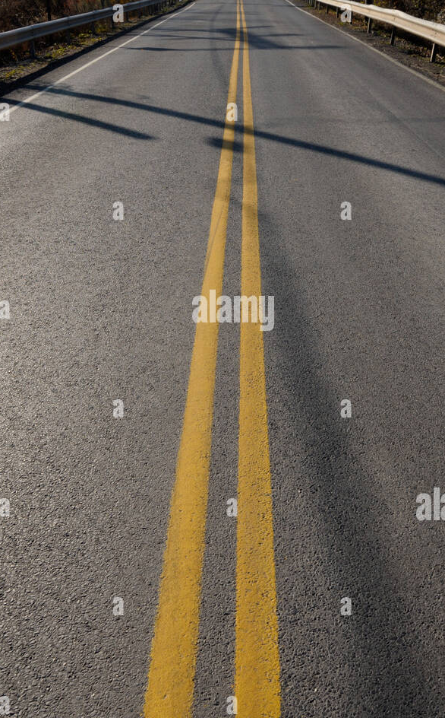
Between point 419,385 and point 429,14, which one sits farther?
point 429,14

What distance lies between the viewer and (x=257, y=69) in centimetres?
1348

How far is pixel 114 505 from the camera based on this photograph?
2.90m

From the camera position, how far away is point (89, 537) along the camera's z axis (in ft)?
8.98

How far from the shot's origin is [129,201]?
6425 mm

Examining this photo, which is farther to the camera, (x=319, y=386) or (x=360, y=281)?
(x=360, y=281)

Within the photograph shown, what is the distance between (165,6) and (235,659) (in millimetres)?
39605

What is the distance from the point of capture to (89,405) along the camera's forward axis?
3549 mm

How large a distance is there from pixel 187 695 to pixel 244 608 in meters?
0.37

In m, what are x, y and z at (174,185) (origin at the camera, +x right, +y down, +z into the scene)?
(-0.49, -1.76, 6.84)

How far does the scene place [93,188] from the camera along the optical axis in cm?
684

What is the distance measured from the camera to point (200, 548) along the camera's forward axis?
2689 mm

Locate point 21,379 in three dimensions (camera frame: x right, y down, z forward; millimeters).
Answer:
(-1123, 111, 3797)

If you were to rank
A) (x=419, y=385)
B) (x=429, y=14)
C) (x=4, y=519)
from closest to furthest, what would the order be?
(x=4, y=519) < (x=419, y=385) < (x=429, y=14)

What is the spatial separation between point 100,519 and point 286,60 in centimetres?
1403

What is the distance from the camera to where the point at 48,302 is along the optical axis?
15.1 feet

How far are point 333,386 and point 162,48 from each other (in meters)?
15.7

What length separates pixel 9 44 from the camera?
545 inches

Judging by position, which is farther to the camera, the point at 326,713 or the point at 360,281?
the point at 360,281

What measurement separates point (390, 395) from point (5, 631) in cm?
217

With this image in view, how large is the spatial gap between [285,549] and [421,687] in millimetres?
704

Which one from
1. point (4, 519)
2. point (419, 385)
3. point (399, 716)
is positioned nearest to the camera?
point (399, 716)

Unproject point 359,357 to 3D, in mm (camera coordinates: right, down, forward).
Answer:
(798, -7, 3912)
